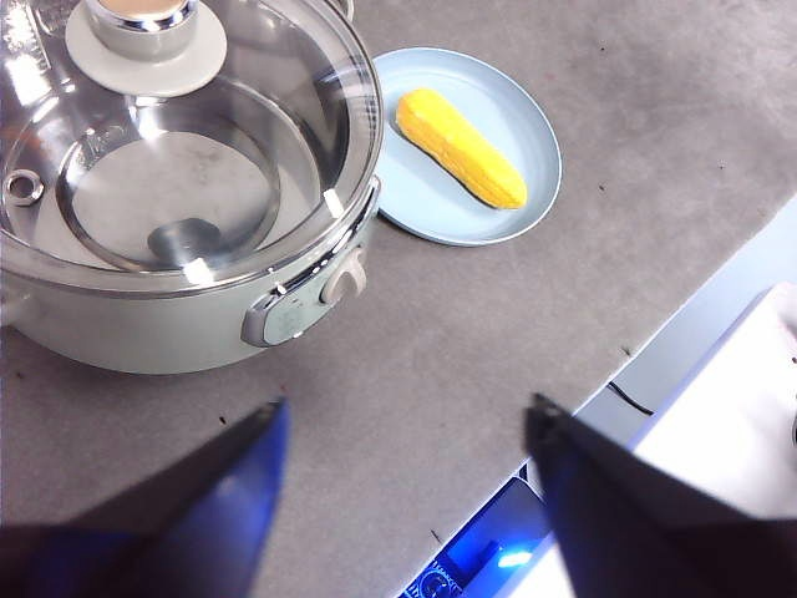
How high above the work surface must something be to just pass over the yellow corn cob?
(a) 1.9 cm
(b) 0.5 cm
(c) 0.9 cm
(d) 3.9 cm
(d)
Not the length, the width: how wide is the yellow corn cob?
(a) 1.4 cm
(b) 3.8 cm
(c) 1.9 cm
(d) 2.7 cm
(b)
